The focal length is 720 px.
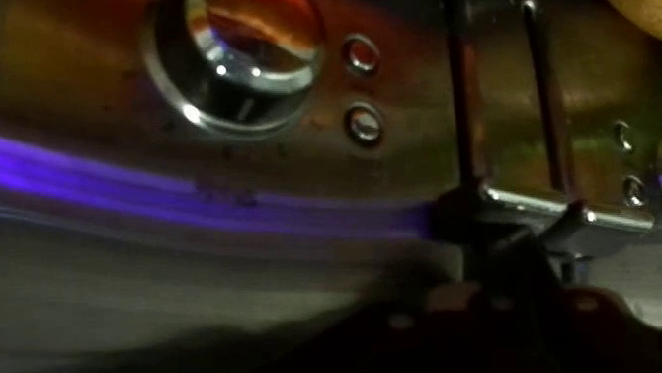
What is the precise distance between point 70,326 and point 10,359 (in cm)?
1.1

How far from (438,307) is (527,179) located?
0.068 m

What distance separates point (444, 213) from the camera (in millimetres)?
165

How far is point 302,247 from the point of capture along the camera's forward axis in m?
0.152

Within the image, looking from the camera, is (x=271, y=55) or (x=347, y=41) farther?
(x=347, y=41)

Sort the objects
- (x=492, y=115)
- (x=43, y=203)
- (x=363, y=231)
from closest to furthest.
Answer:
1. (x=43, y=203)
2. (x=363, y=231)
3. (x=492, y=115)

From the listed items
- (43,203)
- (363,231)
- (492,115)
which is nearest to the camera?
(43,203)

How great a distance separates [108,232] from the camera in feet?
0.448

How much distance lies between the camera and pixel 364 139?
167 millimetres

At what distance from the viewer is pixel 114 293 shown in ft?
0.445

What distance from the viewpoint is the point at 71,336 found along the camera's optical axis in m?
0.133

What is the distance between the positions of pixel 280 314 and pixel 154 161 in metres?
0.039

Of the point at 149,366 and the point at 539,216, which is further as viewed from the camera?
the point at 539,216

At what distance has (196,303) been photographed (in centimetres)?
14.1

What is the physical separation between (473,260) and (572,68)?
0.312 feet

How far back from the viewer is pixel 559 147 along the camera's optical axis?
0.203 m

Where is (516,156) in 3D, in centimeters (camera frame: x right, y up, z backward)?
(5.0, 0.8, -19.1)

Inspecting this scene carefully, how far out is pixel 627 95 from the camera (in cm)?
23.1

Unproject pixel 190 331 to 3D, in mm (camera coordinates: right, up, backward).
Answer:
(-27, -28, -140)

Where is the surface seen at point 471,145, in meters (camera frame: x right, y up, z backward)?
(0.036, 0.010, -0.184)

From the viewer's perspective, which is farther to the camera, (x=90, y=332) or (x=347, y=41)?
(x=347, y=41)

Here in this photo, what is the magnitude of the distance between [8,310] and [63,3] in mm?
59
